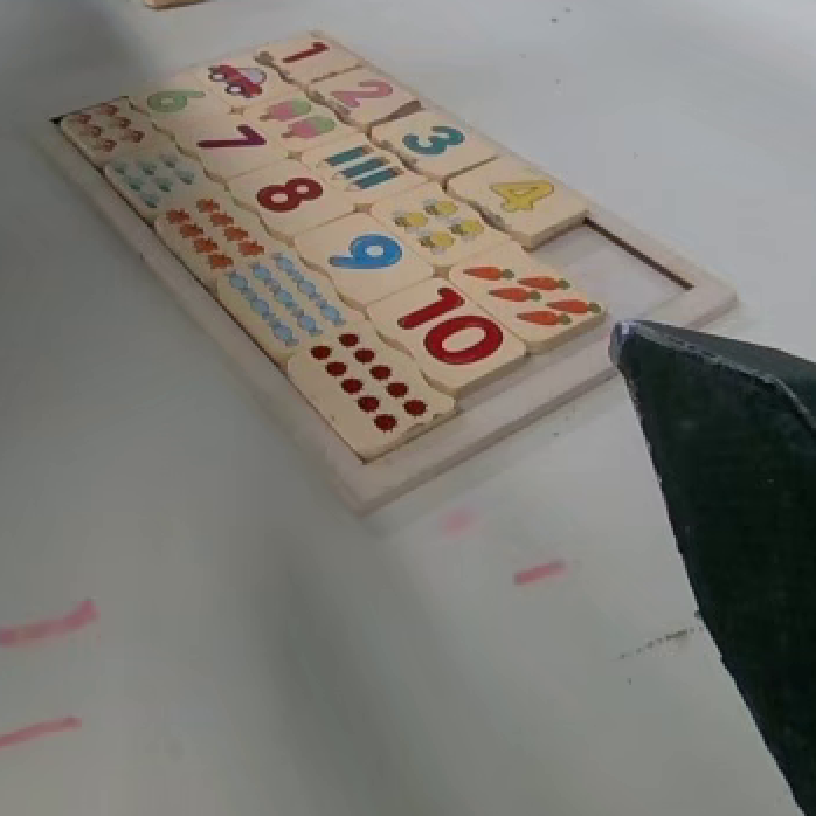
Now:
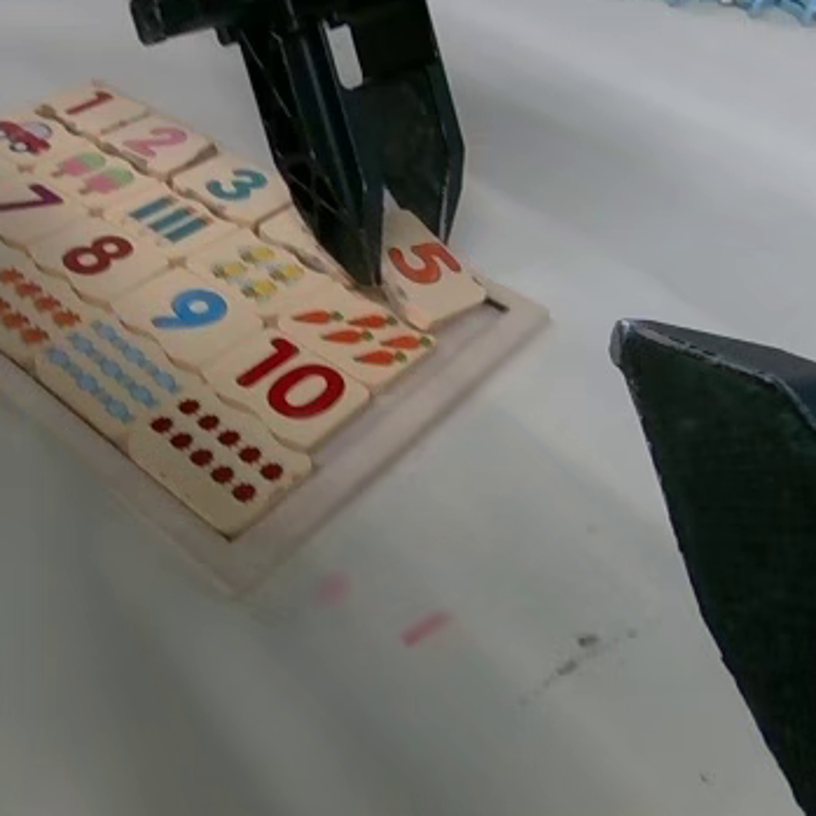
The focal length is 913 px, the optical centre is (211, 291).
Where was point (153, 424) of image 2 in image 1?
[313, 351]
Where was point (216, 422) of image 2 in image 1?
[371, 356]
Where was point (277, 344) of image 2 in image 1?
[443, 293]
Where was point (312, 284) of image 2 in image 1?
[489, 241]
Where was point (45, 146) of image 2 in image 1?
[258, 90]
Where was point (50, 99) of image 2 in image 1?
[269, 47]
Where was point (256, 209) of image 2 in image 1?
[447, 165]
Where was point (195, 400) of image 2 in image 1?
[355, 335]
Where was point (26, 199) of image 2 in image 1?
[233, 138]
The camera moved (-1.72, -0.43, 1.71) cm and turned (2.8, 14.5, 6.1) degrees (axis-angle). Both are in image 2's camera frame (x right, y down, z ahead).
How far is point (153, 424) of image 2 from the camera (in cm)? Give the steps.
Same point in image 1: (313, 351)
Lens distortion: small
With the camera's turn undone = (313, 351) rotated by (-2.8, -14.5, -6.1) degrees = (89, 398)
Disparity in x = 89 - 153 = -64 px
Pixels from centre = 89 - 211 = -122 px
Depth = (focal length * move right - pixels from centre * move ahead) / disparity = (913 * (-1.72) - (-122) * 1.71) / (-64) = (-1570.36 - (-208.62)) / (-64) = -1361.74 / (-64) = 21.3 cm
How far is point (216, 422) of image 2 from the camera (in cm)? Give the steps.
Same point in image 1: (371, 356)
Lens distortion: small
With the camera's turn undone = (371, 356) rotated by (-2.8, -14.5, -6.1) degrees = (147, 395)
Disparity in x = 147 - 216 = -69 px
Pixels from centre = 147 - 211 = -64 px
Depth = (focal length * move right - pixels from centre * move ahead) / disparity = (913 * (-1.72) - (-64) * 1.71) / (-69) = (-1570.36 - (-109.44)) / (-69) = -1460.92 / (-69) = 21.2 cm
